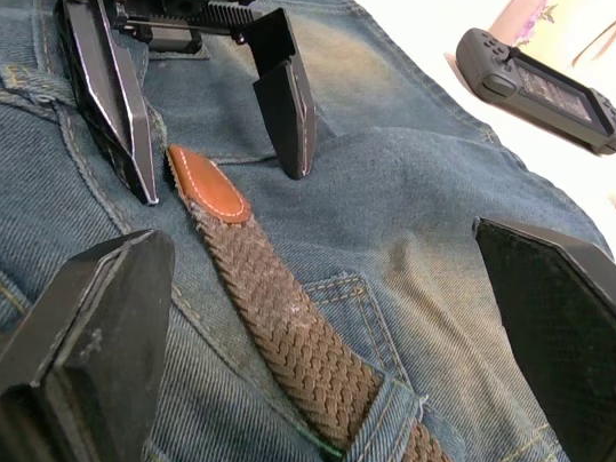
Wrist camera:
Does point (532,81) appear deeper in the image than point (399,120)? Yep
Which of point (305,247) and point (62,226) is at the front, depth-wise? Tell me briefly. Point (62,226) sits closer.
Depth to point (348,283), please. Round it. Tell me briefly. I'd say 19cm.
Is point (186,417) more remote from the camera than point (162,200)? Nope
